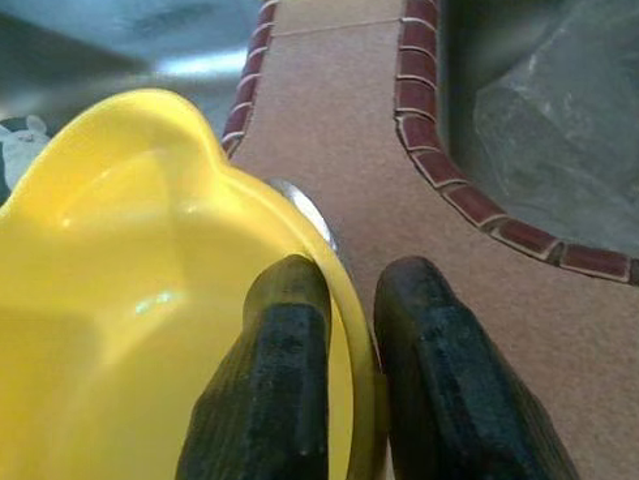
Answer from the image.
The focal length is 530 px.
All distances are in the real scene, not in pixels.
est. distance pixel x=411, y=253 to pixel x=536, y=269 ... 1.5 inches.
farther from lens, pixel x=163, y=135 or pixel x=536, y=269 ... Pixel x=536, y=269.
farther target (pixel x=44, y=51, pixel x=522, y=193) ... Pixel x=44, y=51.
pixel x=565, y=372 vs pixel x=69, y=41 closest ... Pixel x=565, y=372.
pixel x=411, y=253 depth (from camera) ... 6.6 inches.
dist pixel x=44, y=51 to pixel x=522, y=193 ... 18.3 inches.
